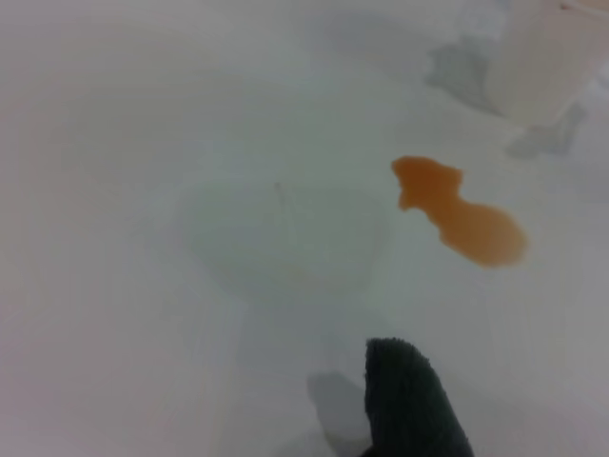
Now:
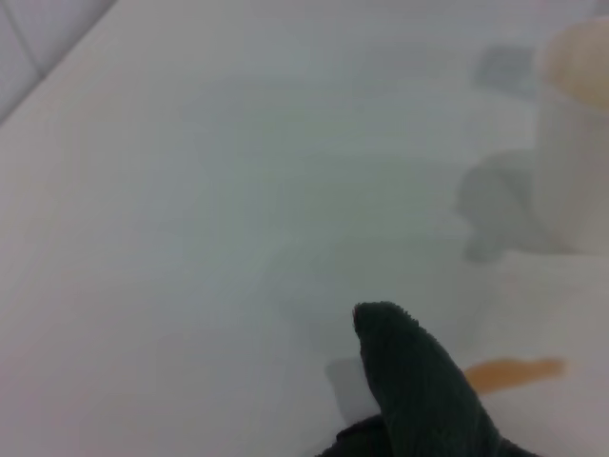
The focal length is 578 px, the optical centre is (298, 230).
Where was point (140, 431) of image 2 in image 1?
[157, 126]
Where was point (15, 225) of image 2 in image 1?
out of view
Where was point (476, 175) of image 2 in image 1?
[448, 51]
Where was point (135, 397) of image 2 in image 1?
[156, 105]
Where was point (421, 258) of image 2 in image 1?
[391, 88]
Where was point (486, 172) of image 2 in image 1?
[457, 52]
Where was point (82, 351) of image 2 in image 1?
[118, 65]
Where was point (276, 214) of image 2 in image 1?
[290, 27]
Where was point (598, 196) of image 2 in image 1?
[529, 70]
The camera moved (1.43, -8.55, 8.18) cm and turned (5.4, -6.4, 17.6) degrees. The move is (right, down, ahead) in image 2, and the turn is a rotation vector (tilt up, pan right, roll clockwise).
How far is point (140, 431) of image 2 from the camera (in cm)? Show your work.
In image 1: (157, 126)
Lens distortion: small
Without the rotation = (157, 126) rotated by (-5.4, 6.4, -17.6) degrees = (208, 219)
Disparity in y = 219 - 431 = -212 px
Pixels from centre = 219 - 230 = -11 px
Depth = (focal length · move down - pixels from centre · move ahead) / disparity = (578 · (-8.55) - (-11) · 8.18) / (-212) = (-4941.9 - (-89.98)) / (-212) = -4851.92 / (-212) = 22.9 cm
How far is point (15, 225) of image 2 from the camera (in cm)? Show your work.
In image 1: out of view, so can't triangulate
Estimated depth ≈ 32.1 cm
